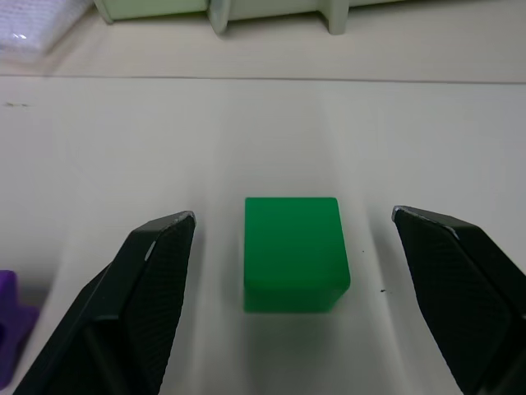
**Set the gripper width for the dark green cube: how wide is it?**
Just about 27 mm.

**From the camera, how far is the dark green cube?**
Roughly 86 mm from the viewpoint.

